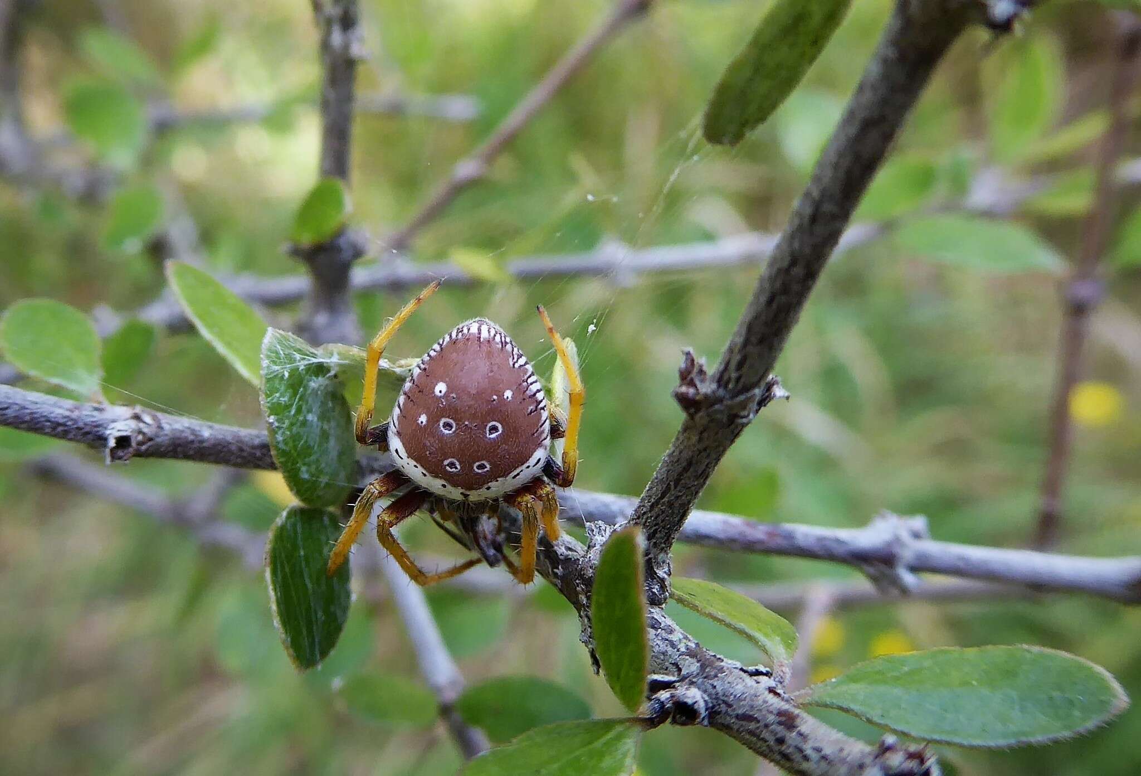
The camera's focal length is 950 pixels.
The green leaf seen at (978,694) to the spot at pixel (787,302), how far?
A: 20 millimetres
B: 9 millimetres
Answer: A
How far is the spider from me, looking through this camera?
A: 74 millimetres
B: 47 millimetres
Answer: B
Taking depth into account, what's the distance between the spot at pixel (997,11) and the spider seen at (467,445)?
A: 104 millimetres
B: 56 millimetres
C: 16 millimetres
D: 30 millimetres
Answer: D
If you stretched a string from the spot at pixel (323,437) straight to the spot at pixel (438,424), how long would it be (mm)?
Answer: 6 millimetres.
